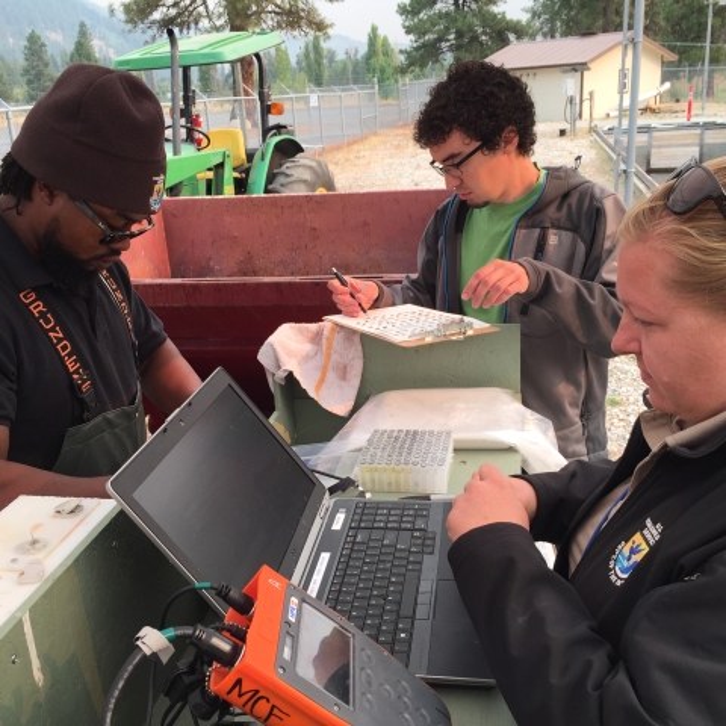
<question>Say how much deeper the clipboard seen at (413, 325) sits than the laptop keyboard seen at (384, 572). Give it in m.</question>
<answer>0.49 meters</answer>
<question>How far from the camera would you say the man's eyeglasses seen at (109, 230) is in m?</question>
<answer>1.68 meters</answer>
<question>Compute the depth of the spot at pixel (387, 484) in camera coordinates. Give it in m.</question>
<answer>1.65 meters</answer>
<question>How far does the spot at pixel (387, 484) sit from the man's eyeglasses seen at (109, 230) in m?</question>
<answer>0.56 meters</answer>
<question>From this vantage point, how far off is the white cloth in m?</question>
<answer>1.97 meters</answer>
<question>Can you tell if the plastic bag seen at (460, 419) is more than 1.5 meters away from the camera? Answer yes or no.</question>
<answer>Yes</answer>
